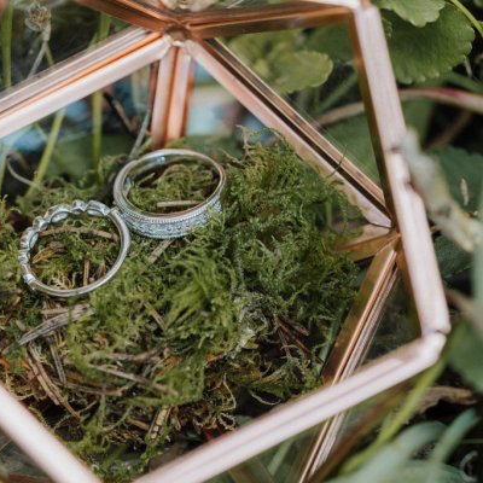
required jaw opening for the silver ring at (x=56, y=219) (inches)	0.9
width of the ring with small diamonds at (x=170, y=219) in scene (inches)	0.8
physical length of the copper frame rod at (x=399, y=172) (inches)	2.2
distance camera to the silver ring at (x=56, y=219) (inches)	8.8
